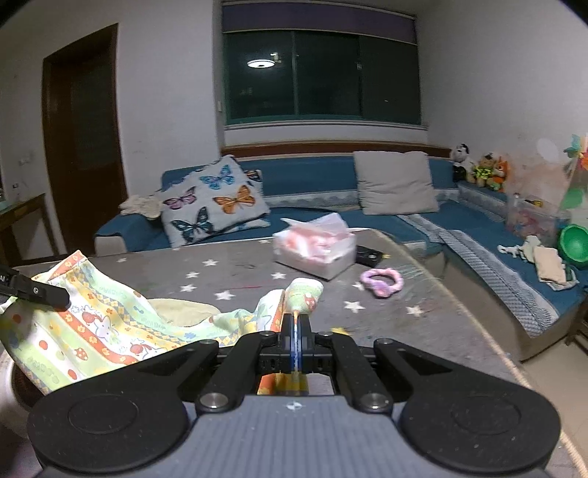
Q1. Check whether the distance from the camera to the surface at (x=345, y=343) is below 0.2 feet.
A1. no

Q2. At what distance from the camera does the surface at (x=316, y=200) appear? Report lengths in feet.
A2. about 6.1 feet

Q3. Along the viewing direction, how far away is the surface at (x=489, y=167)? Report lengths in feet.
A3. about 5.3 feet

Q4. What distance is the surface at (x=188, y=225) from the camera at? Report lengths in feet.
A4. about 4.7 feet

